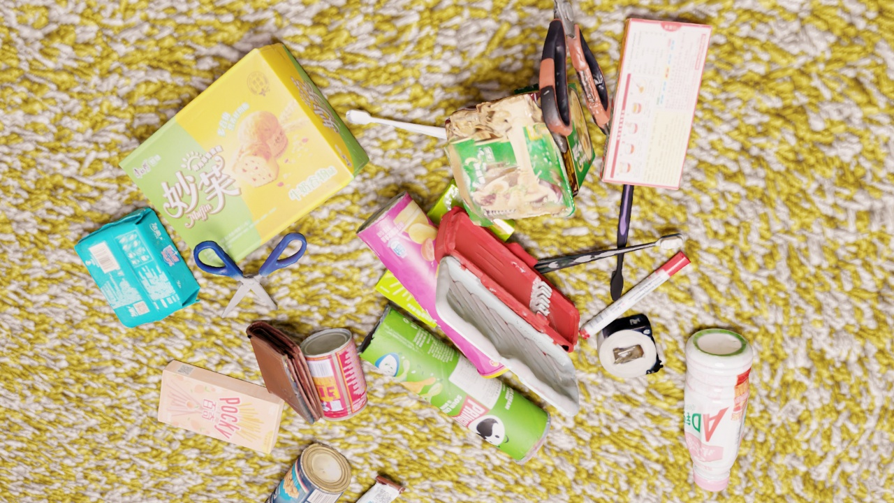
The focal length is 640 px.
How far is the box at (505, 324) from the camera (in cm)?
64.1
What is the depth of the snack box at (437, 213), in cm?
71.7
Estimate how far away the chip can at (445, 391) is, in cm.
75.2
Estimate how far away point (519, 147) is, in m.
0.56
